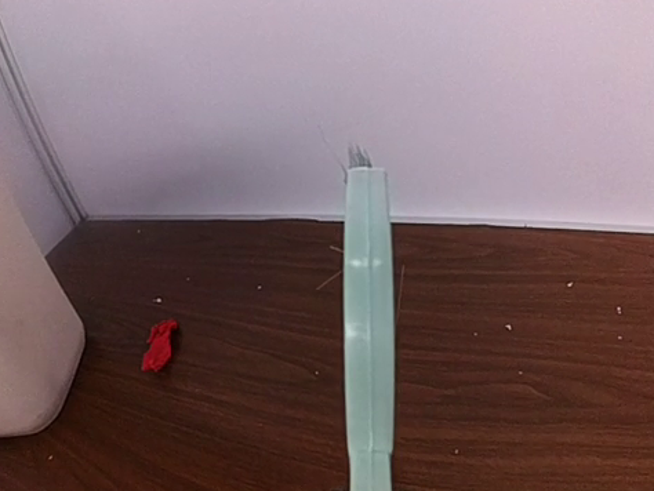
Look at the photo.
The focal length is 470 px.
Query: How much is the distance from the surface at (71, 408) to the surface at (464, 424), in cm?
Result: approx. 40.9 centimeters
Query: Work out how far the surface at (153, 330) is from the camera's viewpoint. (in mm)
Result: approx. 509 millimeters
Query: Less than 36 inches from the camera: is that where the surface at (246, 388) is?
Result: yes
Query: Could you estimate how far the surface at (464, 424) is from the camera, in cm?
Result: approx. 33.9 centimeters
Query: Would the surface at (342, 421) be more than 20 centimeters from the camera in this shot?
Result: yes
